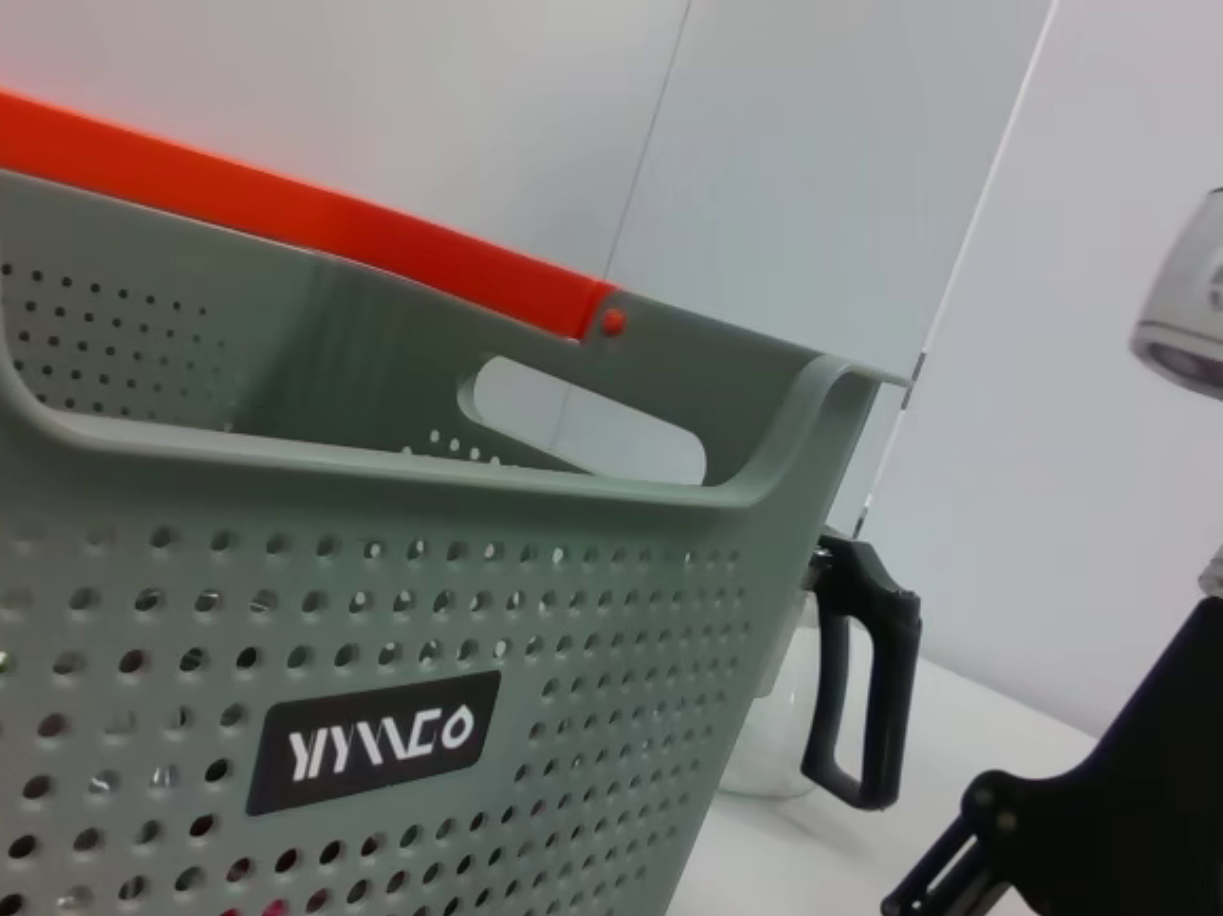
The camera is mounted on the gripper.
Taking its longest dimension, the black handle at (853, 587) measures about 0.108 metres.
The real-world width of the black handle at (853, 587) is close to 0.039 metres.
